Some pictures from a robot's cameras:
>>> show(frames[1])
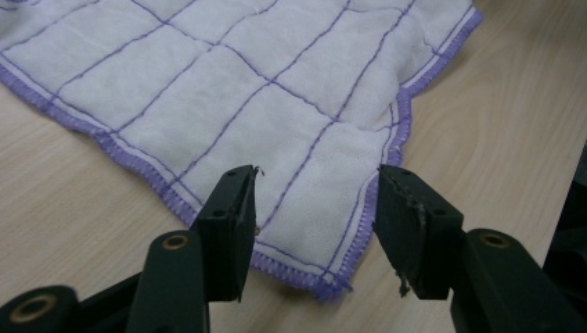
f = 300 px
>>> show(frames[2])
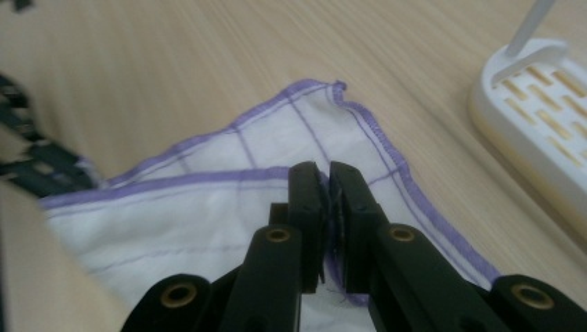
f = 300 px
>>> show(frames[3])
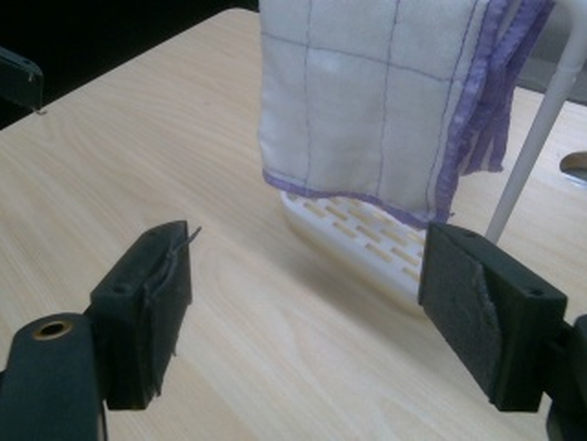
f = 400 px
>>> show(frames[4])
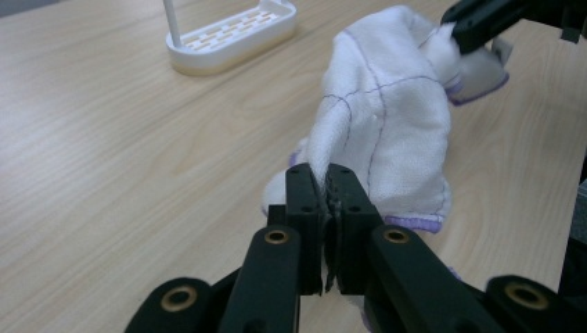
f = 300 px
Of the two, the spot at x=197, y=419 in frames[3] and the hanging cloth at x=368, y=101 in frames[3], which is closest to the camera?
hanging cloth at x=368, y=101 in frames[3]
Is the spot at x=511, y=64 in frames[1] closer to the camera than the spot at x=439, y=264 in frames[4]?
nope
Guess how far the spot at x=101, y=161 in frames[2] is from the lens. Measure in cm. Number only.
22.2
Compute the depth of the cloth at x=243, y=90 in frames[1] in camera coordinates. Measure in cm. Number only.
16.9
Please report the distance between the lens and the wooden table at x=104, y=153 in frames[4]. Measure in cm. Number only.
23.0
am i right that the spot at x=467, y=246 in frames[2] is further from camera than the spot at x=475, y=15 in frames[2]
nope
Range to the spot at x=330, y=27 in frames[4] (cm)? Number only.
39.0
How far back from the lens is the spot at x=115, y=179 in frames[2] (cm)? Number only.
21.3
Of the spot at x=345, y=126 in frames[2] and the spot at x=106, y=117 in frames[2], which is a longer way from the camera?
spot at x=106, y=117 in frames[2]
